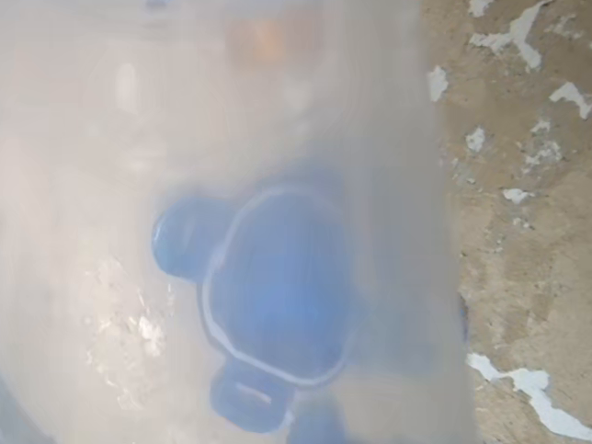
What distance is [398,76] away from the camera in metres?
0.255

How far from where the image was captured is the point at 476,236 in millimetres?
278

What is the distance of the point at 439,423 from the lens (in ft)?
0.930

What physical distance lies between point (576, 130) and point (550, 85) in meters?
0.020

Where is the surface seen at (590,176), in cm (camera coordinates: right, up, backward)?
(10.9, 1.8, -28.0)

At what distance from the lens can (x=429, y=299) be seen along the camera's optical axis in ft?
0.904

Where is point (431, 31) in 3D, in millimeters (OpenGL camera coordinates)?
(48, 68, -255)

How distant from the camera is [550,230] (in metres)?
0.283

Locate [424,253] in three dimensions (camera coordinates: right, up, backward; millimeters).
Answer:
(47, -11, -272)

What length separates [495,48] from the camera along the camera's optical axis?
0.858 feet

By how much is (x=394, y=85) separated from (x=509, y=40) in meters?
0.045

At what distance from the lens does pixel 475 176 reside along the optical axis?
0.893 ft

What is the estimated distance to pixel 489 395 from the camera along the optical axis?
0.297 meters

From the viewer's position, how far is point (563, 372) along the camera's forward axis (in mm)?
299

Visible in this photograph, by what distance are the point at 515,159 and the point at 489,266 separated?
41 mm
